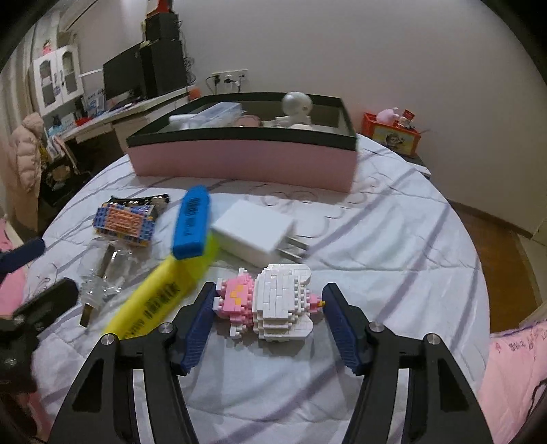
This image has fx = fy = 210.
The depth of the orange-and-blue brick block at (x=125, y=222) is 0.121m.
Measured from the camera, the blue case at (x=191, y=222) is 0.130m away.
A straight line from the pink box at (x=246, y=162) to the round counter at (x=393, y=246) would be 0.154m long.
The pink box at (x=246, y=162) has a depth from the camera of 0.199m.
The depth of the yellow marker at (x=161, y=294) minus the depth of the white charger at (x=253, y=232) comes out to -0.026m.
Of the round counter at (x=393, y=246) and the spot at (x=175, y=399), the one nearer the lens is the spot at (x=175, y=399).
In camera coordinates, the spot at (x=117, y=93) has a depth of 1.014m.
